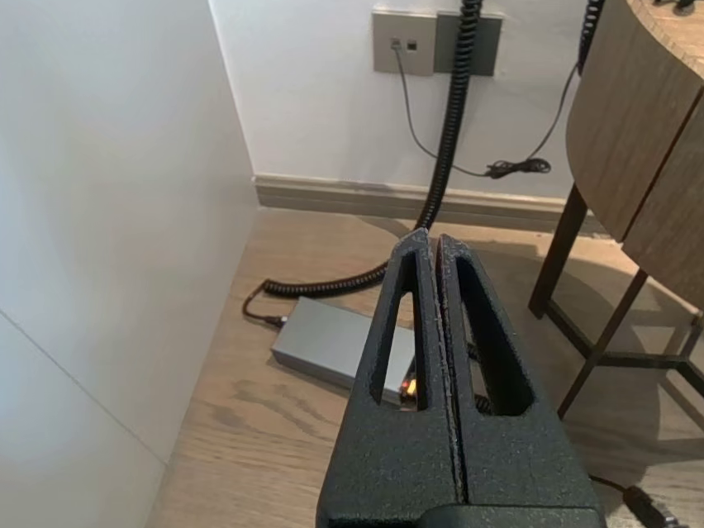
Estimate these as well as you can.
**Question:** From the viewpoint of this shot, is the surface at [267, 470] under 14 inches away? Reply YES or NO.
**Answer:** NO

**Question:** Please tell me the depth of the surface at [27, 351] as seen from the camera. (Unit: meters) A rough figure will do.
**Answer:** 0.48 meters

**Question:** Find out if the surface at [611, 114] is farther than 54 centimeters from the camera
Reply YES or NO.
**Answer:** NO

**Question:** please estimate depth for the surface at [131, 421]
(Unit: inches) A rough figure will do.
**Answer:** 26 inches

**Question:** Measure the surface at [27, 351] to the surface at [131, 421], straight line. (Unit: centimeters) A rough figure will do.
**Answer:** 21 centimeters

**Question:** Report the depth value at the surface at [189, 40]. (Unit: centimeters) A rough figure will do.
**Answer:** 70 centimeters

